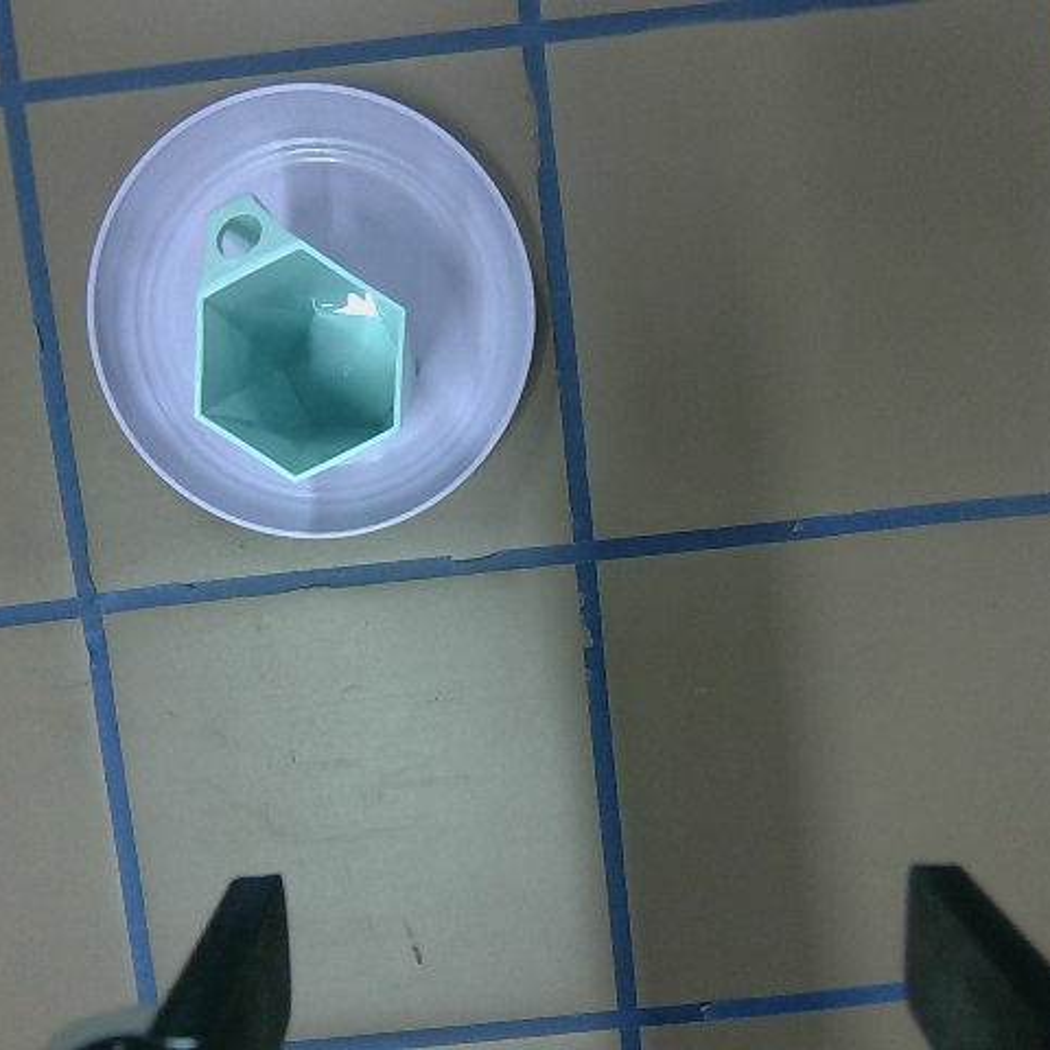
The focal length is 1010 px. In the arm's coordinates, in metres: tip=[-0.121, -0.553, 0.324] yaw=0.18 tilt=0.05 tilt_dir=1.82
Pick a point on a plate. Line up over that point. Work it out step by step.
Plate: at (158, 261)
Going straight down, the gripper lands at: (545, 606)
Offset right in the image ≈ -0.175 m
Offset up in the image ≈ 0.165 m
Image right, in the arm's axes = (cos(yaw), sin(yaw)) = (cos(0.18), sin(0.18)) = (0.984, 0.179)
Image up, in the arm's axes = (-sin(yaw), cos(yaw)) = (-0.179, 0.984)
Move = offset right × image right + offset up × image up = -0.175 × (0.984, 0.179) + 0.165 × (-0.179, 0.984) = (-0.202, 0.131) m
New position = tip + move = (-0.121, -0.553) + (-0.202, 0.131) = (-0.323, -0.422) m
Distance to move = √((-0.202)² + 0.131²) = 0.241 m
Lined up to begin with (within 0.02 m)? 0.241 ≥ 0.02, so no
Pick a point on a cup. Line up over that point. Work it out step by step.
Cup: at (298, 379)
Going straight down, the gripper lands at: (545, 606)
Offset right in the image ≈ -0.114 m
Offset up in the image ≈ 0.110 m
Image right, in the arm's axes = (cos(yaw), sin(yaw)) = (cos(0.18), sin(0.18)) = (0.984, 0.179)
Image up, in the arm's axes = (-sin(yaw), cos(yaw)) = (-0.179, 0.984)
Move = offset right × image right + offset up × image up = -0.114 × (0.984, 0.179) + 0.110 × (-0.179, 0.984) = (-0.132, 0.088) m
New position = tip + move = (-0.121, -0.553) + (-0.132, 0.088) = (-0.253, -0.465) m
Distance to move = √((-0.132)² + 0.088²) = 0.159 m
Lined up to begin with (within 0.02 m)? 0.159 ≥ 0.02, so no
